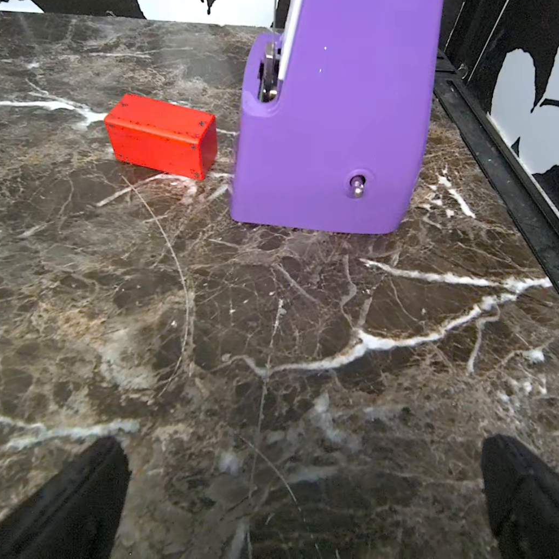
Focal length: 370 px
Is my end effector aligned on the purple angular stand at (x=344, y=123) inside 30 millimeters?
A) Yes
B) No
B)
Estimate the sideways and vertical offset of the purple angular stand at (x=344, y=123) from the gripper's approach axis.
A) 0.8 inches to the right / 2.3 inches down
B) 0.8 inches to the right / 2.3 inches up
B)
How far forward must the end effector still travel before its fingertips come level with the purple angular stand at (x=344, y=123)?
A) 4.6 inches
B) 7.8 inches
A)
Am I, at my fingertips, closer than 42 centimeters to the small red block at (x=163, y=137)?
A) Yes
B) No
A)
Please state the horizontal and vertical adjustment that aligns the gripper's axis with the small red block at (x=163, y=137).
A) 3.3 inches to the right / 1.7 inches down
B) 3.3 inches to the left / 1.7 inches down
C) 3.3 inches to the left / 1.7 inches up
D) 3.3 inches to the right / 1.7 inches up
C)
